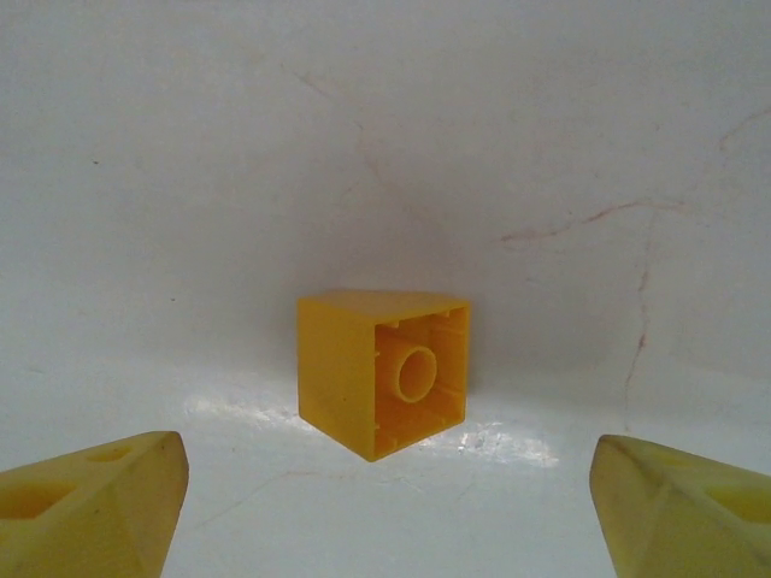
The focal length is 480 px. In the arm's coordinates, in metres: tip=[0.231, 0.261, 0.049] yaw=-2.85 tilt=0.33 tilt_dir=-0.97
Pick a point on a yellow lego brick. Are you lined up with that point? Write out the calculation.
Yellow lego brick: pixel (381, 354)
Where the gripper would land: (394, 434)
Offset right in the image ≈ -0.004 m
Offset up in the image ≈ 0.018 m
Image right, in the arm's axes = (cos(yaw), sin(yaw)) = (cos(-2.85), sin(-2.85)) = (-0.958, -0.287)
Image up, in the arm's axes = (-sin(yaw), cos(yaw)) = (0.287, -0.958)
Move = offset right × image right + offset up × image up = -0.004 × (-0.958, -0.287) + 0.018 × (0.287, -0.958) = (0.009, -0.016) m
Goal = tip + move = (0.231, 0.261) + (0.009, -0.016) = (0.240, 0.245) m
Distance to move = √(0.009² + (-0.016)²) = 0.018 m
Lined up (within 0.02 m)? 0.018 < 0.02, so yes
